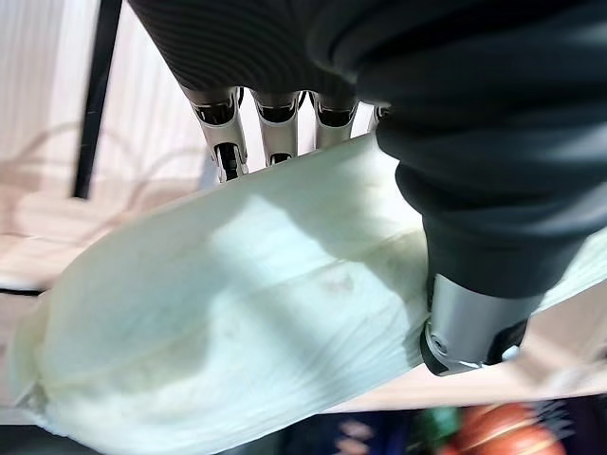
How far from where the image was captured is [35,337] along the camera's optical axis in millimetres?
97

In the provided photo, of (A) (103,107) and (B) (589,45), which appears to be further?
(A) (103,107)

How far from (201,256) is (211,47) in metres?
0.057

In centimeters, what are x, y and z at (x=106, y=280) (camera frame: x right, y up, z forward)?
(-6.4, -1.1, 9.5)

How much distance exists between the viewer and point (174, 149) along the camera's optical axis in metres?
0.236

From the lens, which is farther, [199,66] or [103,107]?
[103,107]

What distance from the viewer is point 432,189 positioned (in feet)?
0.216

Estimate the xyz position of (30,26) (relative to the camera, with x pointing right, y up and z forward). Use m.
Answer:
(-0.169, 0.133, 0.177)

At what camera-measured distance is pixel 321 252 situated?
0.101 m

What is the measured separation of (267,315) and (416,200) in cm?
5.7

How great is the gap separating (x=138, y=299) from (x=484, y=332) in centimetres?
10.2

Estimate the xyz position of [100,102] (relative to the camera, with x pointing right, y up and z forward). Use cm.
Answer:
(-14.5, 9.9, 20.7)

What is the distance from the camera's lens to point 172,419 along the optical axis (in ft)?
0.312

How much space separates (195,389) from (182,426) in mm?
15

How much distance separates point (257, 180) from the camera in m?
0.102

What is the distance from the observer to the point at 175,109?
0.226 metres

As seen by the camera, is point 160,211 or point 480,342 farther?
point 160,211

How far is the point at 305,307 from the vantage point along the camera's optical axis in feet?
0.320

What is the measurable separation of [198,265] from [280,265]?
2.6 centimetres

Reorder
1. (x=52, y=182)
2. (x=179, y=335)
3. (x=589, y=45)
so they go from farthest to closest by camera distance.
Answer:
(x=52, y=182) > (x=179, y=335) > (x=589, y=45)

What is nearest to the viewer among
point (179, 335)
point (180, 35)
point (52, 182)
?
point (180, 35)

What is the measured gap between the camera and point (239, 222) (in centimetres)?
9.8

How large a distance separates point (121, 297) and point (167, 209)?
0.110 ft
